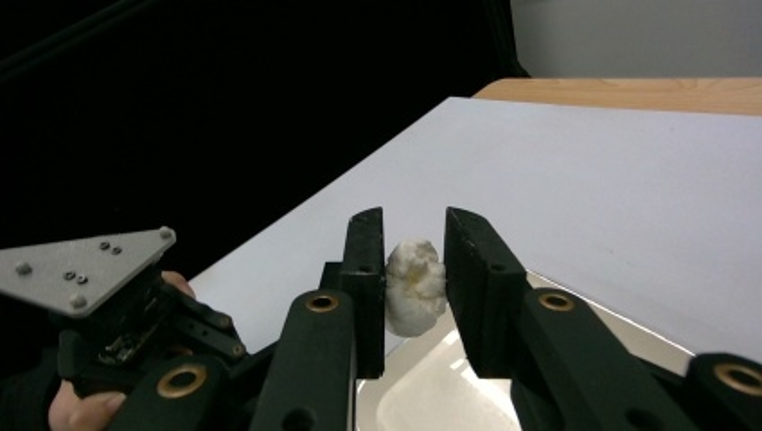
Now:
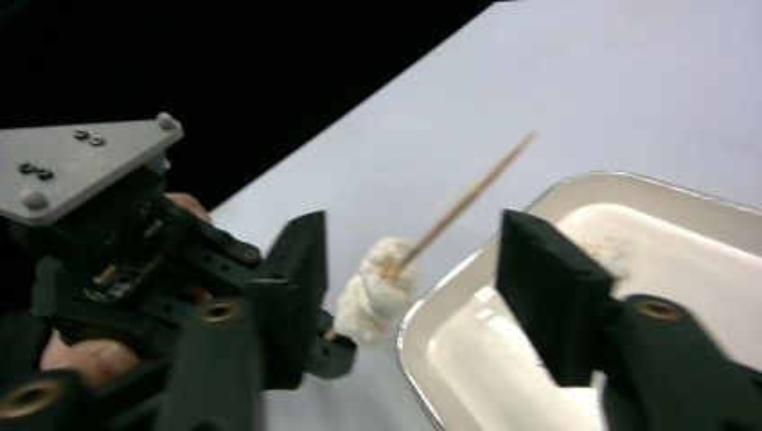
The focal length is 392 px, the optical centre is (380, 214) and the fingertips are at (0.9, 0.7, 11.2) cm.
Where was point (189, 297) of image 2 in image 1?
[174, 354]
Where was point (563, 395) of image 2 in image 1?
out of view
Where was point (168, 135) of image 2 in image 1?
[166, 242]
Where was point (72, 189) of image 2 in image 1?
[102, 290]
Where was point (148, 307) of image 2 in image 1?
[145, 367]
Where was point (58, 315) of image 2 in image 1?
[79, 375]
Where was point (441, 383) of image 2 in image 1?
out of view
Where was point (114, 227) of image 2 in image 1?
[125, 311]
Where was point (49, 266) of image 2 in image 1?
[69, 337]
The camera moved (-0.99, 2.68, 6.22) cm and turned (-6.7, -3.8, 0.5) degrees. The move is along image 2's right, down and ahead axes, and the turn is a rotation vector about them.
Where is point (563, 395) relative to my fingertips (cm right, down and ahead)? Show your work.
Same point in image 1: out of view, so can't triangulate
Depth by eye ≈ 15.6 cm
Right of the camera ≈ 7.4 cm
Down from the camera ≈ 7.3 cm
From the fingertips = (right, down, depth) - fingertips = (7.4, 7.3, 15.6) - (0.9, 0.7, 11.2) = (6.5, 6.6, 4.4) cm
Between the fingers? no
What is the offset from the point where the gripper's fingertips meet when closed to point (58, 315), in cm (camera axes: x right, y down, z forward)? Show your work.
Same point in image 1: (79, 375)
Lens distortion: small
Corrected for the turn = (79, 375) rotated by (6.7, 3.8, -0.5) degrees = (130, 320)
Shift in x = 130 - 58 = 72 px
Pixels from centre = 130 - 380 = -250 px
Depth = (focal length * move right - pixels from centre * move ahead) / shift = (392 * (-0.99) - (-250) * 6.22) / 72 = (-388.08 - (-1555)) / 72 = 1166.92 / 72 = 16.2 cm
Right of the camera ≈ -13.5 cm
Down from the camera ≈ 4.2 cm
From the fingertips = (right, down, depth) - fingertips = (-13.5, 4.2, 16.2) - (0.9, 0.7, 11.2) = (-14.4, 3.5, 5.0) cm
Between the fingers? no
